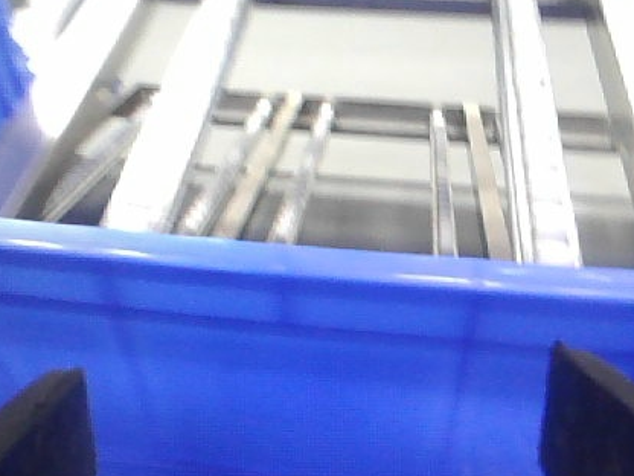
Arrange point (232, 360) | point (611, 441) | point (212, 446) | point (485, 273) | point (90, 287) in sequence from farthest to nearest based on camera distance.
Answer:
point (212, 446) > point (232, 360) > point (90, 287) > point (485, 273) > point (611, 441)

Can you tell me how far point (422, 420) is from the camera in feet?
1.086

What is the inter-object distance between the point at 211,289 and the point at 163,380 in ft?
0.234

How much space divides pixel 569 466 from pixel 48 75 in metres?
0.608

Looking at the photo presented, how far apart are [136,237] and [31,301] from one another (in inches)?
2.25

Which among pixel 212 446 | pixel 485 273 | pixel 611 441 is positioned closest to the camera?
pixel 611 441

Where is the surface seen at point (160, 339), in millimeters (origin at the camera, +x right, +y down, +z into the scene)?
(-65, 42, 311)

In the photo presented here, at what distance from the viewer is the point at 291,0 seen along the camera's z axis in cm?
88.1

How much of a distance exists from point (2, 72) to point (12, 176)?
0.089m

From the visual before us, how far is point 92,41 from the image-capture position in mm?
676

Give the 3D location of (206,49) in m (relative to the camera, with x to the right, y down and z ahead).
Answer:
(-0.105, -0.179, 0.706)

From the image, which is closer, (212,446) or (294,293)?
(294,293)

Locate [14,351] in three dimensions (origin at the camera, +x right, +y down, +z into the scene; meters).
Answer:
(-0.133, 0.050, 0.331)

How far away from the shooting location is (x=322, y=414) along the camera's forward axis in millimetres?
338

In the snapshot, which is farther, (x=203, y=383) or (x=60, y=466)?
(x=203, y=383)

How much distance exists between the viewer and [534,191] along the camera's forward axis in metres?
0.544

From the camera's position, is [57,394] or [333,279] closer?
[57,394]

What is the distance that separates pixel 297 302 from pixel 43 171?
33.9 centimetres

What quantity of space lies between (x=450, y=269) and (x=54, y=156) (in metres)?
0.393

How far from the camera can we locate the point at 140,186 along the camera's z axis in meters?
0.539

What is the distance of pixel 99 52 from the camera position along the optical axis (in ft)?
2.168

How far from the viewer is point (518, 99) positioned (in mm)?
635

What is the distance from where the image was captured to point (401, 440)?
344mm
